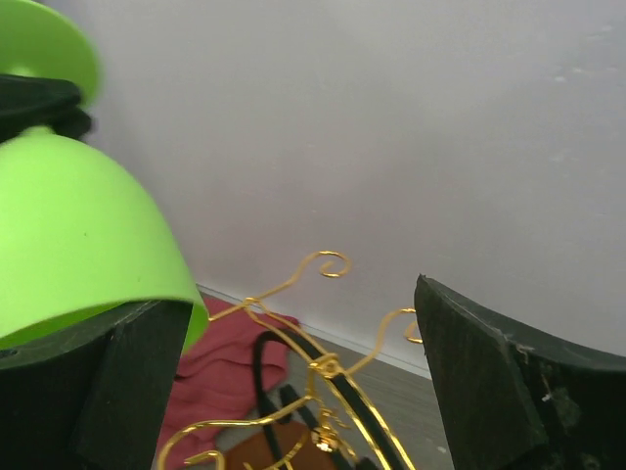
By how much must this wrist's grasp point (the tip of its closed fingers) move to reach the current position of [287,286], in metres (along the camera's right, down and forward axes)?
(-0.034, 0.064, 0.525)

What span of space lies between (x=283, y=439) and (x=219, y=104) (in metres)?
0.477

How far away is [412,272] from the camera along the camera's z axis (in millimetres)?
560

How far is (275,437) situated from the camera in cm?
46.7

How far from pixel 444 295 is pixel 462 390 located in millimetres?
28

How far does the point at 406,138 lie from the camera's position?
468 mm

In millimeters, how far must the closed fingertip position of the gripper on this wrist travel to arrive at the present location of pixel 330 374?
150

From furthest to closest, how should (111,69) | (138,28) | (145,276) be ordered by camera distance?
(111,69) → (138,28) → (145,276)

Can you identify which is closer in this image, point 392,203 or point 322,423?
point 322,423

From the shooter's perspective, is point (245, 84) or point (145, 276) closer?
point (145, 276)

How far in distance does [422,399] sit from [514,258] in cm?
25.6

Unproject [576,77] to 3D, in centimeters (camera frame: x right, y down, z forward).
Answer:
(25.9, -15.6, 36.6)

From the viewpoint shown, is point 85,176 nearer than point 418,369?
Yes

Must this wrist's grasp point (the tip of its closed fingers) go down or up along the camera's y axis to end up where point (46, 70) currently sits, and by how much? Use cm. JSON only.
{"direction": "up", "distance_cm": 10.5}

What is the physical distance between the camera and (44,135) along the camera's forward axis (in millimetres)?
162

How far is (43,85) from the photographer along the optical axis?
181 millimetres

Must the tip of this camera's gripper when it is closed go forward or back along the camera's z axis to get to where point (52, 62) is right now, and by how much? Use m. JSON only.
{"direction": "forward", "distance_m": 0.046}

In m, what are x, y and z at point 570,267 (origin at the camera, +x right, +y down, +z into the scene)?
(0.317, 0.034, 0.458)

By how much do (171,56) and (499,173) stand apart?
473 millimetres

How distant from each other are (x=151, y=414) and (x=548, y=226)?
1.552 ft

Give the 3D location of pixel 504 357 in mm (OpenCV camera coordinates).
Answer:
(42, 25, 81)

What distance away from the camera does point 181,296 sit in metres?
0.131

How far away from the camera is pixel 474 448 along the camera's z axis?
95mm

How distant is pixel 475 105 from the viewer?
1.367ft

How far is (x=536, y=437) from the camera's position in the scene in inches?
2.76

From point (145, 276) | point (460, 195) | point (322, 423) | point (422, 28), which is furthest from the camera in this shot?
point (460, 195)

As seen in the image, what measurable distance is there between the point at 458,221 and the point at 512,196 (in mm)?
70
